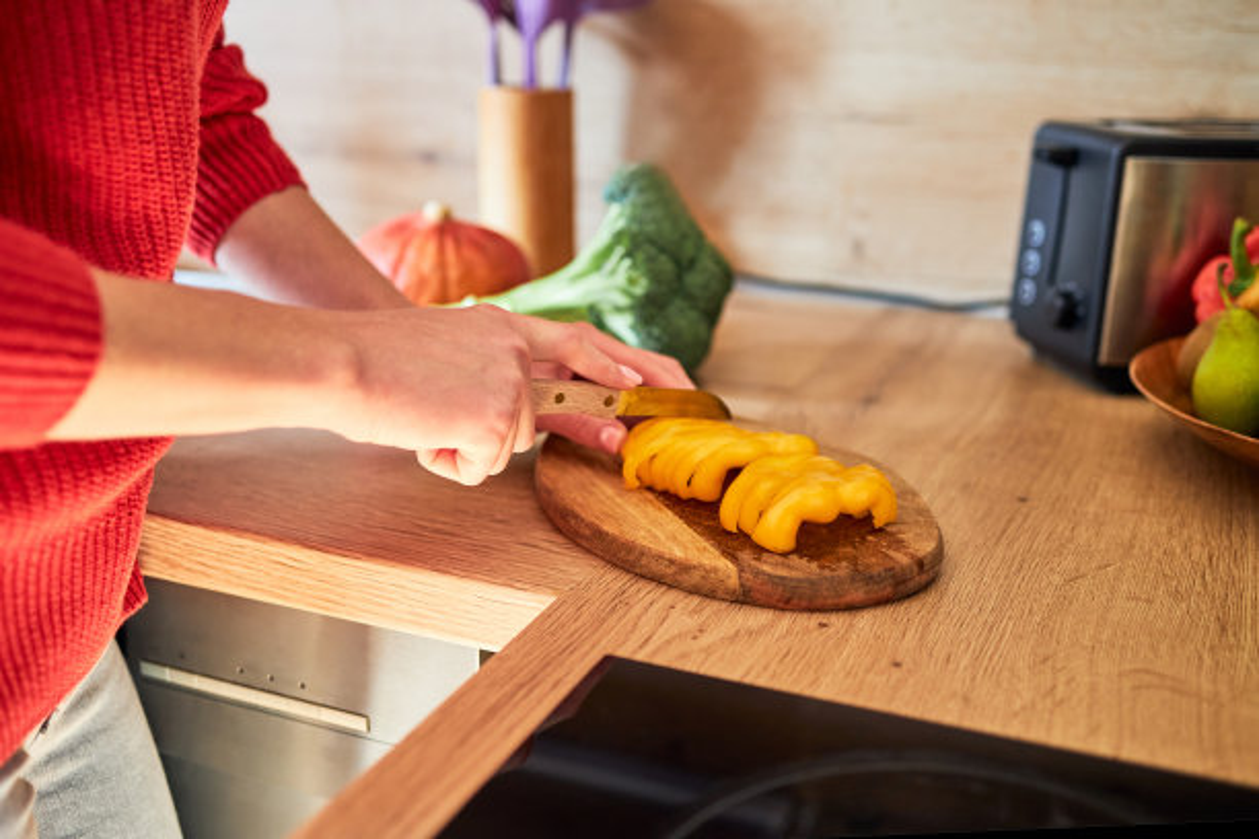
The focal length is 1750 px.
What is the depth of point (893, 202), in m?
1.68
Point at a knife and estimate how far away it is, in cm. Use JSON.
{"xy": [624, 402], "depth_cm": 111.6}
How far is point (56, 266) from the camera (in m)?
0.81
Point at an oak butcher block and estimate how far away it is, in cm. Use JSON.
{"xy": [737, 556], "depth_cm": 101.6}
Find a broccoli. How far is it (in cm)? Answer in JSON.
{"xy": [638, 274], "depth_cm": 134.7}
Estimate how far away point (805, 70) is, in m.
1.67
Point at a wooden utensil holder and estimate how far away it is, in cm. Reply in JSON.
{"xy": [527, 171], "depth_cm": 165.1}
